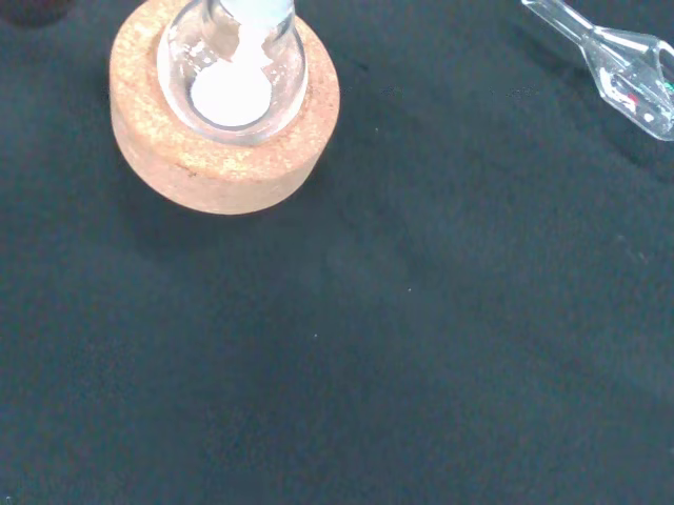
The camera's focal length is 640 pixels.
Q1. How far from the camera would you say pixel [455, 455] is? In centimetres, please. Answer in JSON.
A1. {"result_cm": 23.5}

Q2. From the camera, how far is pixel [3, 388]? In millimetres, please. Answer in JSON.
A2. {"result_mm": 196}

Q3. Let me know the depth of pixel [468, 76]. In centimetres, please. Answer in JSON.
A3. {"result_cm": 29.8}

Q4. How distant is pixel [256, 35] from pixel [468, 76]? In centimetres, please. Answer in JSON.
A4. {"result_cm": 13.8}

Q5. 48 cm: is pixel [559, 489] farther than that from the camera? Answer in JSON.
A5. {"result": false}

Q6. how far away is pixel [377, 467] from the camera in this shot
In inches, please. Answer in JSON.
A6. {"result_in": 8.8}

